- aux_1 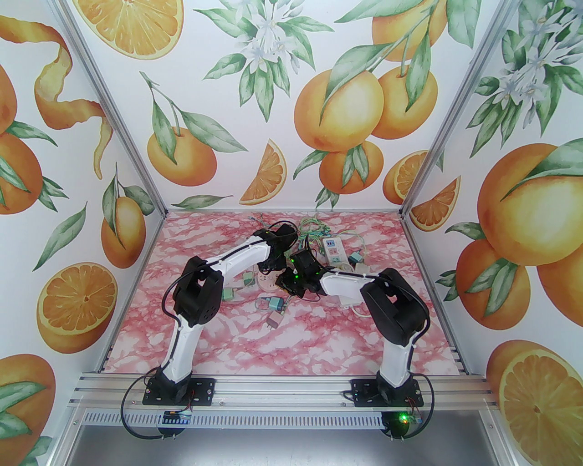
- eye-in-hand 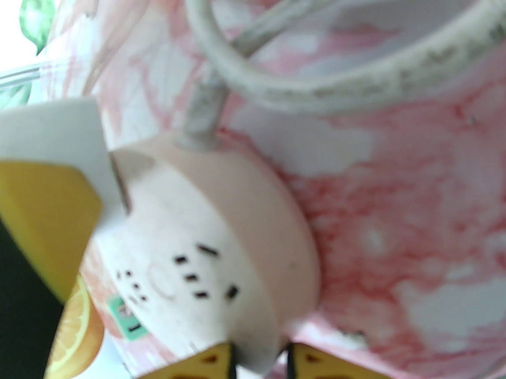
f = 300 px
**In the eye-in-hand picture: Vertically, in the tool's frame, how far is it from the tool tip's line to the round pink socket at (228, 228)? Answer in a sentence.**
Measured in the wrist cam image, the round pink socket at (228, 228)'s vertical distance from the end effector's aim line is 5.0 cm up.

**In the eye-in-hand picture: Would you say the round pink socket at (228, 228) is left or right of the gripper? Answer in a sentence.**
For alignment with the round pink socket at (228, 228), the direction of travel is left.

